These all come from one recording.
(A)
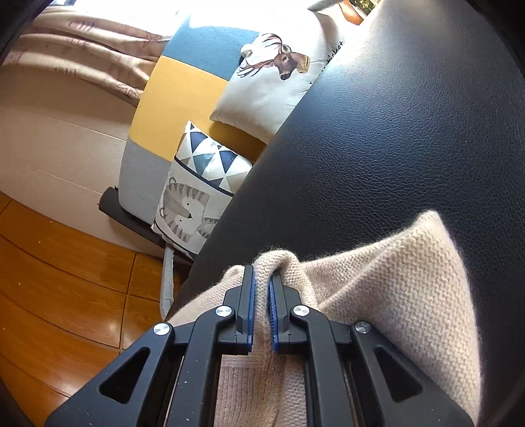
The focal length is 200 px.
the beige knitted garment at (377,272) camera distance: 3 inches
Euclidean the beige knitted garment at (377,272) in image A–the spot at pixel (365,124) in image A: 4 inches
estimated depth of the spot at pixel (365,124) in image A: 4 inches
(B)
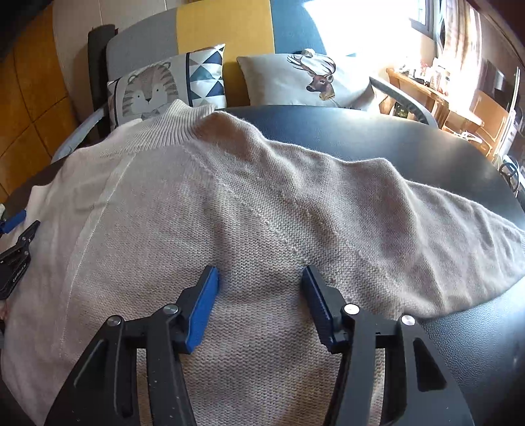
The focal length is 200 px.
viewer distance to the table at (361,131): 9 inches
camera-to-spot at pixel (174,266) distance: 5 inches
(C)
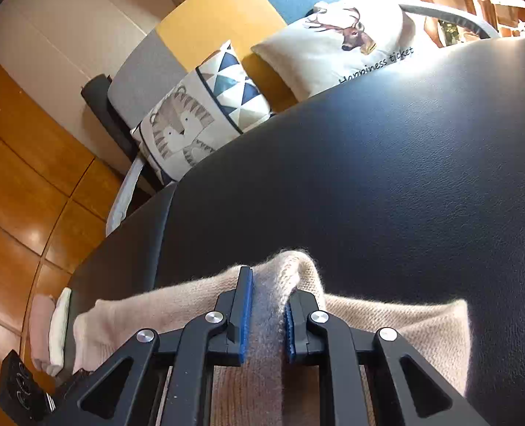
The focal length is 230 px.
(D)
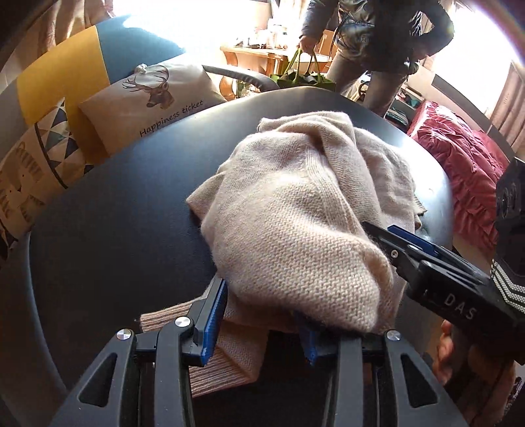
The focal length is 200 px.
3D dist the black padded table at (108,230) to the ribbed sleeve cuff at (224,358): 8 inches
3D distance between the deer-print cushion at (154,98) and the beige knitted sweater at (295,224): 28 inches
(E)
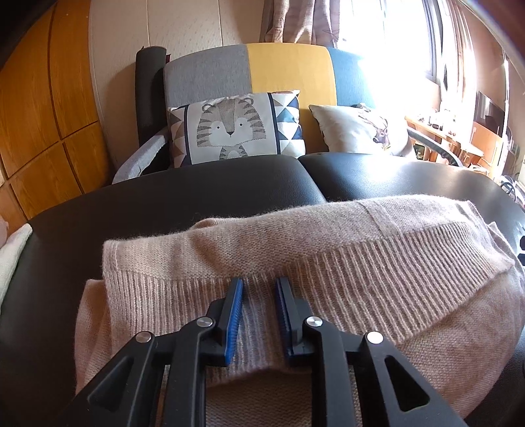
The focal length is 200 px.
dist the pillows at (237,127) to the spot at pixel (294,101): 10 inches
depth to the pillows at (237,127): 26 inches
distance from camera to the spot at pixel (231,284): 4 inches
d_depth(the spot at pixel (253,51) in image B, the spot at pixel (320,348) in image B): 19 inches
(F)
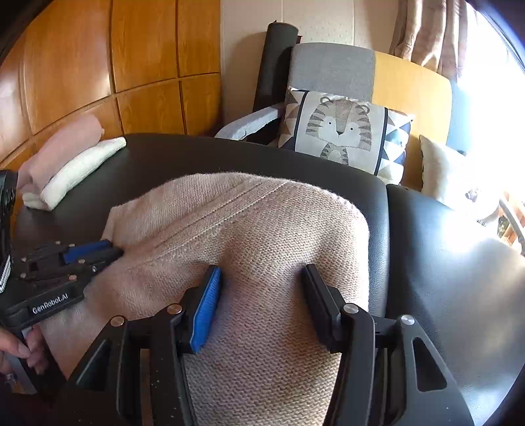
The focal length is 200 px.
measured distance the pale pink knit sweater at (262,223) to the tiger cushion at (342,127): 26 inches
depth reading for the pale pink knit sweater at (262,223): 5 inches
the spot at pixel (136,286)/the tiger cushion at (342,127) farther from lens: the tiger cushion at (342,127)
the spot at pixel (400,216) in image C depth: 5 inches
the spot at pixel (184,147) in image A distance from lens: 25 inches
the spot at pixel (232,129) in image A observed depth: 25 inches
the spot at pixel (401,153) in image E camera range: 27 inches
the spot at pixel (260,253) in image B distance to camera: 5 inches
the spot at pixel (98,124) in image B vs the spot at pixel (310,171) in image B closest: the spot at pixel (310,171) in image B
